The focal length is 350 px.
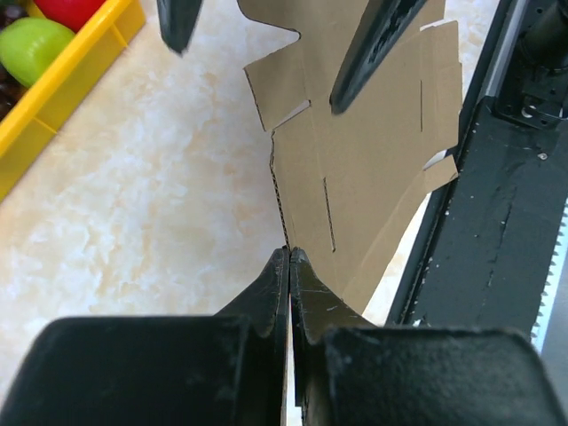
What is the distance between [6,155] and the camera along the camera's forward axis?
327 mm

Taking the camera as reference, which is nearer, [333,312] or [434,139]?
[333,312]

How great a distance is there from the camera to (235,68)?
39.7cm

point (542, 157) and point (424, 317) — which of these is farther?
point (542, 157)

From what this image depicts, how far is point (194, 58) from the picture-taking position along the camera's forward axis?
0.399 meters

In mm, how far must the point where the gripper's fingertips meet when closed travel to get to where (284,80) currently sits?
77

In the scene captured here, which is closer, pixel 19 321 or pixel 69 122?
pixel 19 321

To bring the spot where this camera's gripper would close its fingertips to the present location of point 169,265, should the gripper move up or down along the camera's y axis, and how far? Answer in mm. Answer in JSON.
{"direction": "down", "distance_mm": 33}

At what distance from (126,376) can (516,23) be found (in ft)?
1.783

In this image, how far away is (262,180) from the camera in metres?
0.369

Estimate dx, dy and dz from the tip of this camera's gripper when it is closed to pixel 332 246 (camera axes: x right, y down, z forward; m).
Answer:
(0.025, 0.000, 0.058)

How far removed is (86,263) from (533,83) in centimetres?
52.0

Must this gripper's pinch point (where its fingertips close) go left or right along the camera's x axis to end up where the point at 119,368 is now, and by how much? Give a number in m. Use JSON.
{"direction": "left", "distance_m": 0.016}

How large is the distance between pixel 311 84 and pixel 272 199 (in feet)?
0.679

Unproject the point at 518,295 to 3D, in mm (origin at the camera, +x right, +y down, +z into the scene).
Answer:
(229, 81, 341)

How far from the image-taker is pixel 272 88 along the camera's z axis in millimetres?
144

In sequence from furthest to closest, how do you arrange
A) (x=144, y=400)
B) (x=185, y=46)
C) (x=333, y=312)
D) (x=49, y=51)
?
(x=49, y=51) → (x=185, y=46) → (x=333, y=312) → (x=144, y=400)

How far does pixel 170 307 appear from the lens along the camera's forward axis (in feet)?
1.110

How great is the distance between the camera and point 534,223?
0.358 metres

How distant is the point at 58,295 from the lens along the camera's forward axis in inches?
13.31

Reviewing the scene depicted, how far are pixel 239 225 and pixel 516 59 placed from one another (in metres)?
0.369

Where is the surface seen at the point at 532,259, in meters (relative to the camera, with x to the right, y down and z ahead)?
(0.248, 0.047, 0.349)

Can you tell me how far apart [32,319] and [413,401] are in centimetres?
40.8

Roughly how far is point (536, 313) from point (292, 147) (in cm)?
32.6

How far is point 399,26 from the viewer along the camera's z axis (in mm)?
89

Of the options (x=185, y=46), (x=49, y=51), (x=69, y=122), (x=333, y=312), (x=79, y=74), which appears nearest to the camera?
(x=333, y=312)

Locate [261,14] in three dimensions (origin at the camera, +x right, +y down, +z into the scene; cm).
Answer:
(-1.1, -8.2, 14.3)
